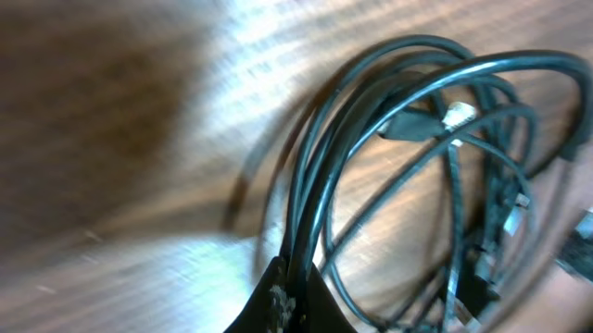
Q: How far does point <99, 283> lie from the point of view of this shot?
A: 8.7 cm.
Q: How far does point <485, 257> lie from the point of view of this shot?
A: 16.2 cm.
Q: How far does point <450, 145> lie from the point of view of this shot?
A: 12.9 cm.
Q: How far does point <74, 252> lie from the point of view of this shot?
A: 8.1 cm.
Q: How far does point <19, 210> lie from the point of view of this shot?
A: 7.2 cm.
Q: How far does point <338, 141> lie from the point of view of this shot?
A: 9.5 cm.
